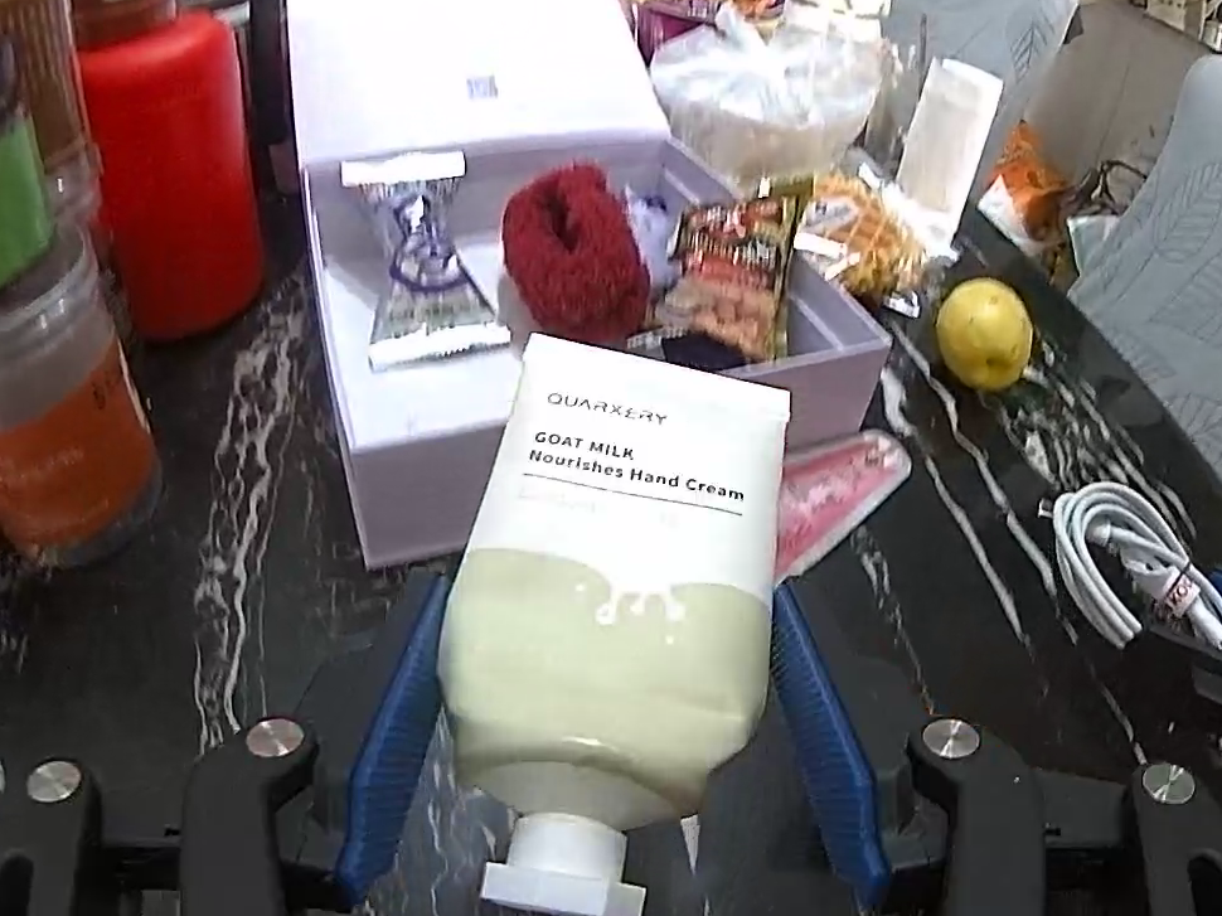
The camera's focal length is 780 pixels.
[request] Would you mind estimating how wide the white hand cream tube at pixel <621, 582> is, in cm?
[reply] 5.0 cm.
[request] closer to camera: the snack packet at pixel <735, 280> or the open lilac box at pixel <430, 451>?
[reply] The open lilac box.
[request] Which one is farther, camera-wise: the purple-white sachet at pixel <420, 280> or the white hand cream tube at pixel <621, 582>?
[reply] The purple-white sachet.
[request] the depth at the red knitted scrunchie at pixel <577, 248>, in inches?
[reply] 13.8 in.
